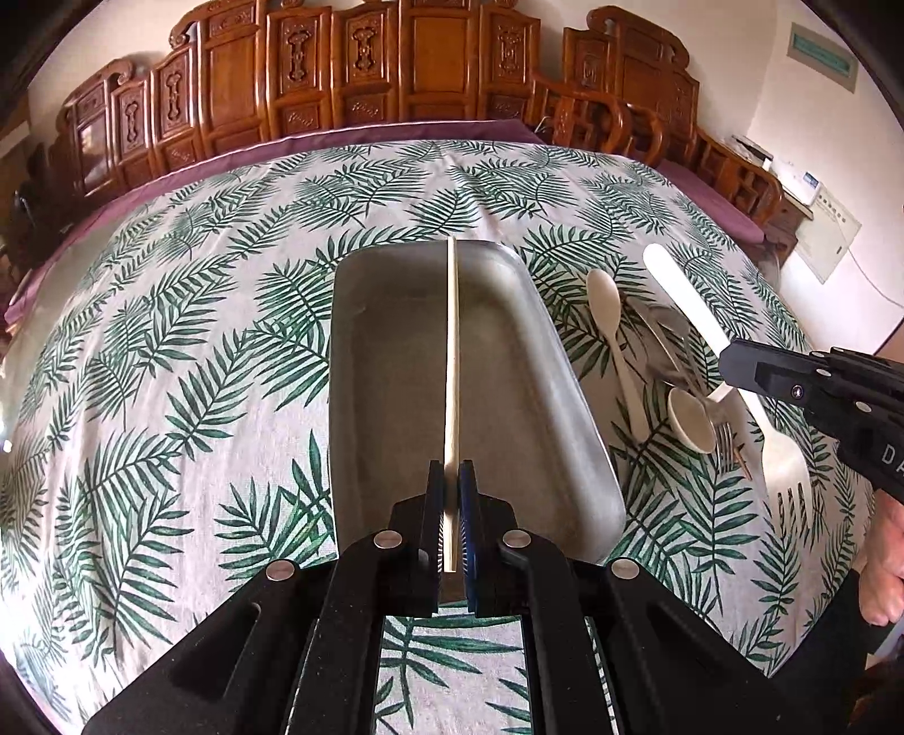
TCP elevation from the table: 6.1 centimeters
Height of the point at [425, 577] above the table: 10.5 centimeters
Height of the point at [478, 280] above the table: 2.2 centimeters
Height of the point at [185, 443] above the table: 0.0 centimeters
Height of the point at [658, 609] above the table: 12.3 centimeters
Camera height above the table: 18.9 centimeters
